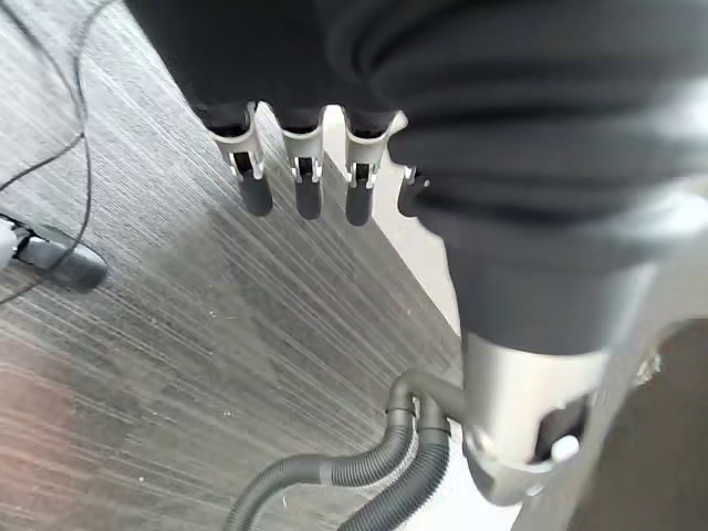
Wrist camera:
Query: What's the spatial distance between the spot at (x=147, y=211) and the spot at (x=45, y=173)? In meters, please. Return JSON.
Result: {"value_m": 0.129}
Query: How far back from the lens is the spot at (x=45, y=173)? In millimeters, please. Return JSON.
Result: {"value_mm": 483}
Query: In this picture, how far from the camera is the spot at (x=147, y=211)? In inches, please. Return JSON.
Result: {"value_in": 22.0}
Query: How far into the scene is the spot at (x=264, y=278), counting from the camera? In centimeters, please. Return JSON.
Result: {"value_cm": 68.6}
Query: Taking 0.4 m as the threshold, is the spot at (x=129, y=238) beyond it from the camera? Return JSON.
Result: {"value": true}
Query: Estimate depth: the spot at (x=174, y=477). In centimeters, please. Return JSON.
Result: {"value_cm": 68.8}
